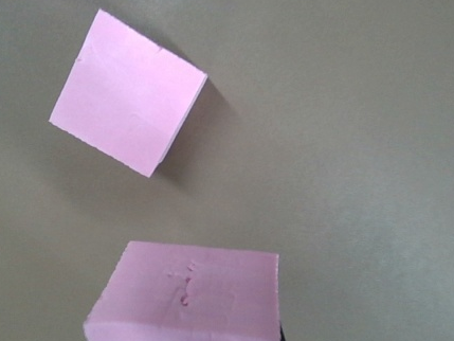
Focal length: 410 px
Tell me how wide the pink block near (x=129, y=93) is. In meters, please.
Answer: Roughly 0.060 meters.
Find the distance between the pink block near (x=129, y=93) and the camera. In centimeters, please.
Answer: 20.7 centimeters, roughly.
